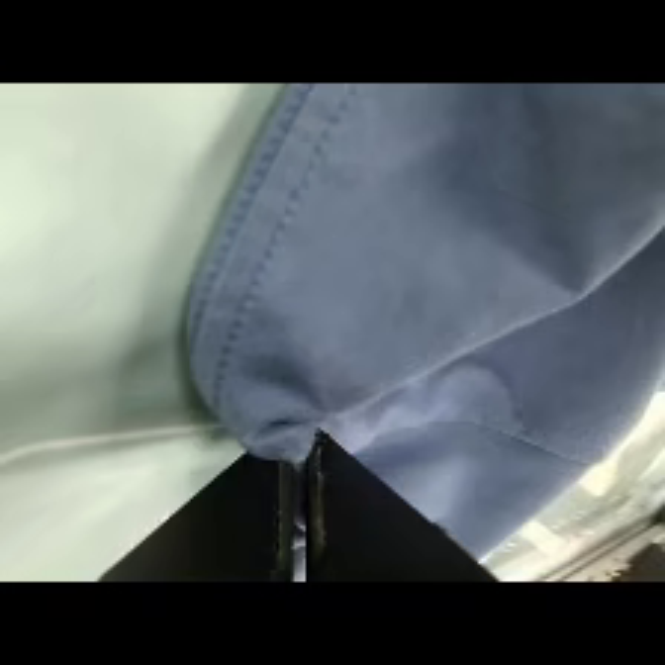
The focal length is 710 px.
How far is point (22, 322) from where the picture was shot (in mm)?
106

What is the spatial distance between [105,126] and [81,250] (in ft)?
0.063

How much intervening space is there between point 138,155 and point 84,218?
12 millimetres

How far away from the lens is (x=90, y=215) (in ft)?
0.336

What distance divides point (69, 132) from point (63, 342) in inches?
1.36

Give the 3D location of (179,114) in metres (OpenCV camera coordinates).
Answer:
(-0.019, -0.033, 0.101)

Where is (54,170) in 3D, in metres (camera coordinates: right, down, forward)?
(-0.034, -0.023, 0.095)

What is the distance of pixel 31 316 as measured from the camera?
10.6cm

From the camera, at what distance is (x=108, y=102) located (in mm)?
94

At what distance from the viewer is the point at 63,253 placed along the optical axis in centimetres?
10.4

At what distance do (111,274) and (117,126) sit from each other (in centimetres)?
2.4

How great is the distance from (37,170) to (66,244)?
1.2 cm

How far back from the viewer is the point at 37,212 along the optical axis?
0.097m

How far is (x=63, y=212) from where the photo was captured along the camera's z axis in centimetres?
10.0

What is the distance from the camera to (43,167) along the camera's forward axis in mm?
94

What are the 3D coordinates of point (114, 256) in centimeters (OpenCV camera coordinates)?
(-3.0, -1.3, 10.9)

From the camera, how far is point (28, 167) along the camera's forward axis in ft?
0.306
